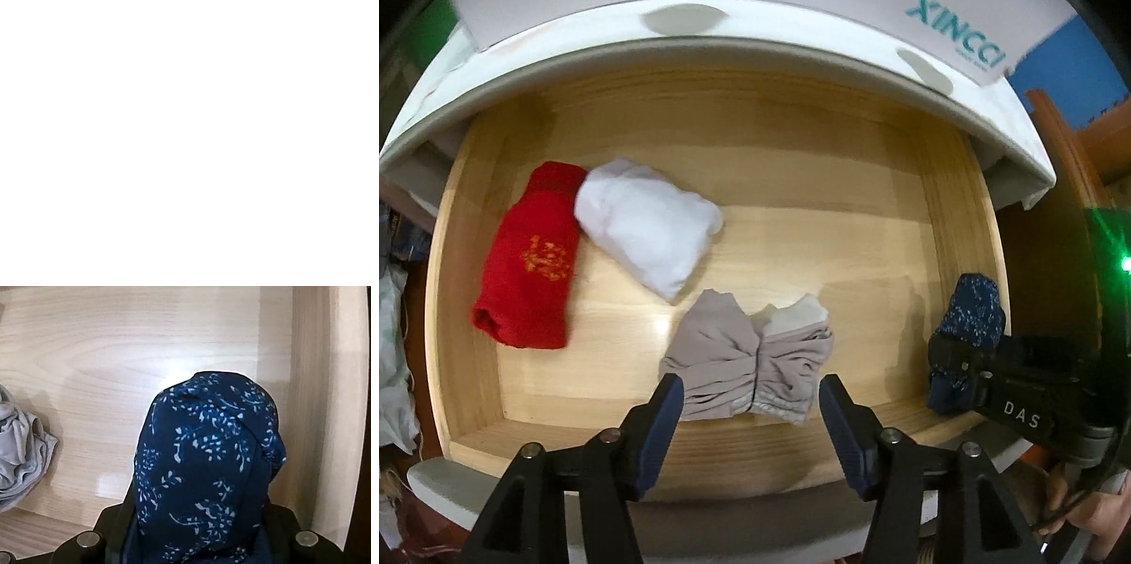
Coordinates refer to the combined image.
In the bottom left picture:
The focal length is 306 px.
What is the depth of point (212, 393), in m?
0.087
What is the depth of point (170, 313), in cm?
15.8
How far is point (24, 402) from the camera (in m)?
0.169
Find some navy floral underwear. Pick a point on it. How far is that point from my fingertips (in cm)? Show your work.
Where the fingertips would meet: pixel (200, 487), depth ≈ 12.9 cm
Navy floral underwear: pixel (206, 463), depth ≈ 8.3 cm
Forward = object depth - fingertip depth = 8.3 - 12.9 = -4.6 cm
Right of the fingertips ≈ 0.1 cm
Down from the fingertips ≈ -2.0 cm
Total distance = √(forward² + right² + down²) = √((-4.6)² + 0.1² + (-2.0)²) = 5.0 cm
